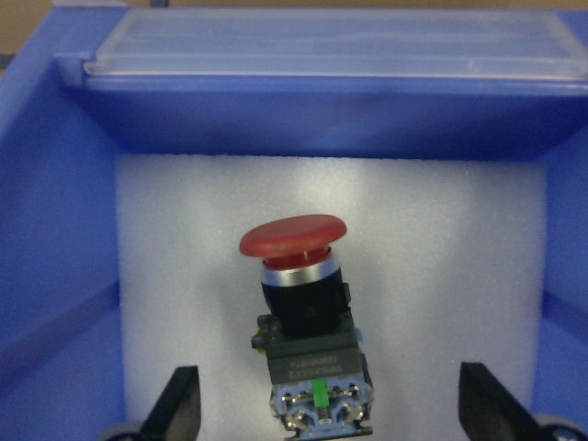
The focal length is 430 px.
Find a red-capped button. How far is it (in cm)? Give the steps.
Pixel: (290, 243)
Endpoints: (240, 249), (343, 235)
Size in pixels = sqrt((343 - 240)^2 + (249 - 235)^2) = 104 px
Physical size: about 3.7 cm
Distance = focal length * physical size / size in pixels = 430 * 3.7 / 104 = 15.3 cm
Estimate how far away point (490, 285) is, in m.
0.176
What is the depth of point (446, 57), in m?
0.133
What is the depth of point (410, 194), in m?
0.174
